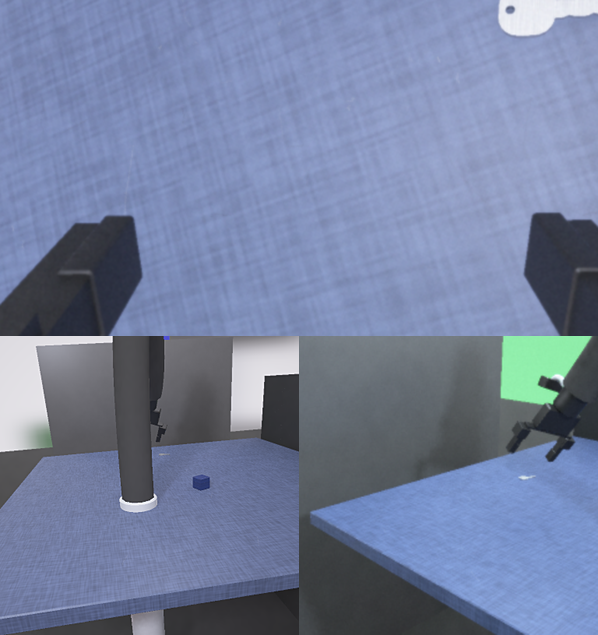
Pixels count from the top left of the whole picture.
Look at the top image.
is the key at pixel 545,10 further away than 44 centimeters from cam
(Y/N)
N
Which one's further back, the spot at 268,186 or the spot at 586,205?
The spot at 268,186 is more distant.
I need to know which is nearer the camera, the spot at 452,282 or the spot at 55,114.
The spot at 452,282, I think.
Measure the spot at 586,205 to the key at pixel 545,10, straight line. Answer in centimeters.
Approximately 7.9 centimeters.
